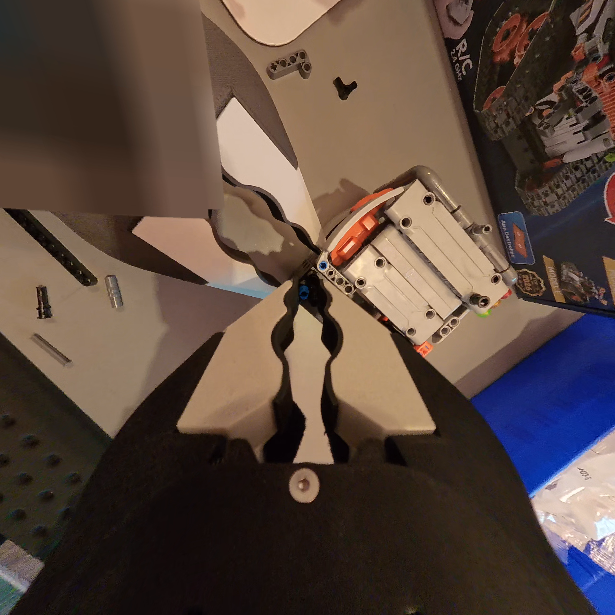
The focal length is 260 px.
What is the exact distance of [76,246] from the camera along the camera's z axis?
7.65 inches

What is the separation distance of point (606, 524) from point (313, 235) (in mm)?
318

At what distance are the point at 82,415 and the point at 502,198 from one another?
0.414 metres

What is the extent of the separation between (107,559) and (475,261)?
181 mm

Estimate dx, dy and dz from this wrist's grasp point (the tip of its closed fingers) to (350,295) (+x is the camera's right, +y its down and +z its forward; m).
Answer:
(0.027, 0.007, 0.010)

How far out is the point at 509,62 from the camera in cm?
18.2

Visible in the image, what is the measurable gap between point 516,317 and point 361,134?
25.2cm

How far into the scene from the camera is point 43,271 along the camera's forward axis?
193 millimetres

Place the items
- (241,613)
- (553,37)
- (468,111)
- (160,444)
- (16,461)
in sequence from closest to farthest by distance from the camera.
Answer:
1. (241,613)
2. (160,444)
3. (553,37)
4. (16,461)
5. (468,111)

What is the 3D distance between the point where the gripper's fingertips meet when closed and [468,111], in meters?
0.225

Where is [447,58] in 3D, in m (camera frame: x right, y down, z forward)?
(0.120, -0.213, 0.221)

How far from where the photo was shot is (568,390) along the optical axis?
0.772 feet

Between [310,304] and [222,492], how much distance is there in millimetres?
119

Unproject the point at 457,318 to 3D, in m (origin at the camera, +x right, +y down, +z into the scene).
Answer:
(0.096, 0.007, 0.165)

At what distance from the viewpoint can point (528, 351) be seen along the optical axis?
29.6 cm

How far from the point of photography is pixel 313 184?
219 mm

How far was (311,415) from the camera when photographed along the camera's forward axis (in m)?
0.259

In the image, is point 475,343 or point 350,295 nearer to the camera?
point 350,295

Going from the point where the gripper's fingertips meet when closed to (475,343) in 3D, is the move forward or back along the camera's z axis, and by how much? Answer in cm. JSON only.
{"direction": "forward", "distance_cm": 12.8}

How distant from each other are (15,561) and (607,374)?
70.8 cm

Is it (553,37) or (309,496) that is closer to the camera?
(309,496)

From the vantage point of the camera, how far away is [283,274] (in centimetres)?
22.9

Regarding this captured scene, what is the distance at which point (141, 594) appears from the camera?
0.038 m

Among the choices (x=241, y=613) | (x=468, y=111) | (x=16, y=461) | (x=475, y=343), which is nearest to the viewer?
(x=241, y=613)

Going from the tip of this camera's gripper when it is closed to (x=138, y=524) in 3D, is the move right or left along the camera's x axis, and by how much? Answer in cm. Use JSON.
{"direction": "left", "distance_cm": 2.9}

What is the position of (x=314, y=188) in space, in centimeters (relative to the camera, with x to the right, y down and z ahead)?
(0.6, -10.1, 22.0)
